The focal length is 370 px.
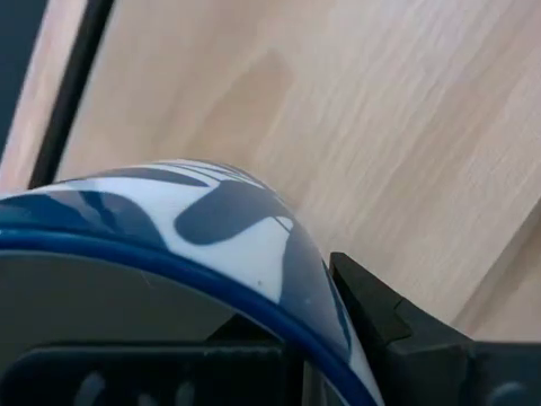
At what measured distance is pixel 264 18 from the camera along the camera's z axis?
0.459 feet

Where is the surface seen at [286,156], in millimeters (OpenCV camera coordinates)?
(7, -20, 154)

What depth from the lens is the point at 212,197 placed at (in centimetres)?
8.9

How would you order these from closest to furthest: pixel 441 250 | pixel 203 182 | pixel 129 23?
pixel 203 182 → pixel 129 23 → pixel 441 250

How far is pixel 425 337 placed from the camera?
5.9cm

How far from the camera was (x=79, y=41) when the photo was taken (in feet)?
0.509

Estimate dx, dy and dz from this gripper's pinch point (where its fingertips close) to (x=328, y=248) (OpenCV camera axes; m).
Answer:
(0.011, 0.001, 0.055)

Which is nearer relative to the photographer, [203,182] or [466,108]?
[203,182]

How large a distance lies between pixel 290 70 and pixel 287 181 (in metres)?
0.045

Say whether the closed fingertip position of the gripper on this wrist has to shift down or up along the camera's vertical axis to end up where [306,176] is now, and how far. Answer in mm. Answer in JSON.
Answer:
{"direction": "up", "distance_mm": 31}

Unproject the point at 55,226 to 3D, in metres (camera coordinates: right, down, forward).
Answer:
(-0.032, 0.003, 0.055)

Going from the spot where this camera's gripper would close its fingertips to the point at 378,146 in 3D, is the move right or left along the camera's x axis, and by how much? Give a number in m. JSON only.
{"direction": "right", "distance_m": 0.030}

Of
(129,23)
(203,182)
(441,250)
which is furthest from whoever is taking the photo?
(441,250)

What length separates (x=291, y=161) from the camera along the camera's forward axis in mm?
154

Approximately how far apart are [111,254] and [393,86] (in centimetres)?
12.9

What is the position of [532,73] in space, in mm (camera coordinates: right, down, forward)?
(107, -53, 143)

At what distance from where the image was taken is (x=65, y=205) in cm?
6.4

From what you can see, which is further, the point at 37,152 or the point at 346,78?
the point at 37,152

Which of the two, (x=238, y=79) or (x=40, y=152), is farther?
(x=40, y=152)

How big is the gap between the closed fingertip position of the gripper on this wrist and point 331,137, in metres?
0.064

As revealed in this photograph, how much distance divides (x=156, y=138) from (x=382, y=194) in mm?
99

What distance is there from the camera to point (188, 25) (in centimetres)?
14.1

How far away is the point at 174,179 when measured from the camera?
0.094 m

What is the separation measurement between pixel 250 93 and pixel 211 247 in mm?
99

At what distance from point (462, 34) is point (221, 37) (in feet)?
0.310

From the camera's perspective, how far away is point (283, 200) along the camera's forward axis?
0.157 metres
